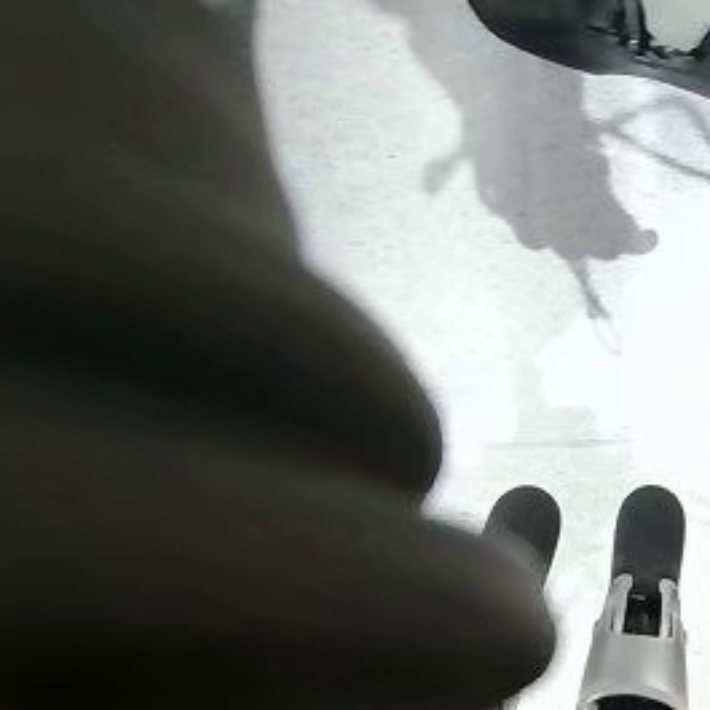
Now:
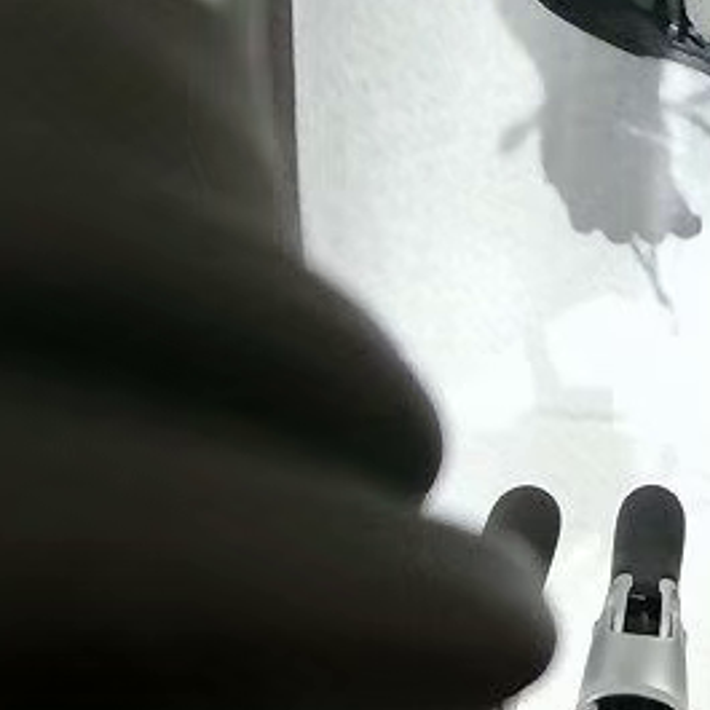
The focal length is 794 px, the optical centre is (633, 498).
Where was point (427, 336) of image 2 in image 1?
hidden
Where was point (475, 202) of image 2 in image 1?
[451, 243]
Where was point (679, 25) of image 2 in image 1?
[638, 38]
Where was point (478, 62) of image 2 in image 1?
[436, 103]
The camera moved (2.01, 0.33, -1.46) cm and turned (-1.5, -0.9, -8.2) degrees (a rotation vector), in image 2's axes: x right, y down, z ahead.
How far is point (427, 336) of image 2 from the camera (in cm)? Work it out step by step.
Same point in image 1: hidden, so can't triangulate
Depth ≈ 53.4 cm
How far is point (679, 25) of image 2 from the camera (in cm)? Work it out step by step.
Same point in image 1: (638, 38)
Lens distortion: small
With the camera's turn undone = (638, 38) rotated by (1.5, 0.9, 8.2) degrees = (719, 16)
Shift in x = 719 - 679 = 40 px
Pixels from centre = 719 - 633 = 86 px
Depth = (focal length * move right - pixels from centre * move ahead) / shift = (794 * 2.01 - 86 * (-1.46)) / 40 = (1595.94 - (-125.56)) / 40 = 1721.5 / 40 = 43.0 cm
